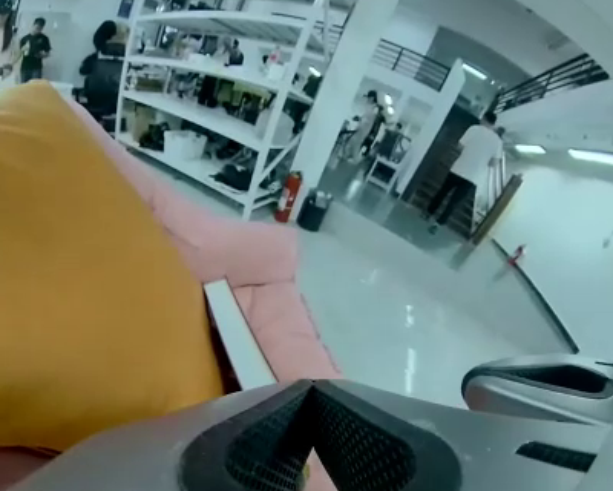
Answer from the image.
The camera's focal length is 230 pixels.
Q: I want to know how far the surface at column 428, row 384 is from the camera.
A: Roughly 3.7 feet.
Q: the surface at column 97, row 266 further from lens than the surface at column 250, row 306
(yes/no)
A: No.
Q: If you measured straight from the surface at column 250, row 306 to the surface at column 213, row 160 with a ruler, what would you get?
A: ~6.3 feet
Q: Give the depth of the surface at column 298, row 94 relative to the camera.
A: Close to 4.8 feet.
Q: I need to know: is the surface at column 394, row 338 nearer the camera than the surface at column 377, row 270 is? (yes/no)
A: Yes.
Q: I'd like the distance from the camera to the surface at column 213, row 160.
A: 6.8 feet, roughly.
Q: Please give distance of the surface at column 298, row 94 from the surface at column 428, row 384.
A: Looks like 6.7 feet.
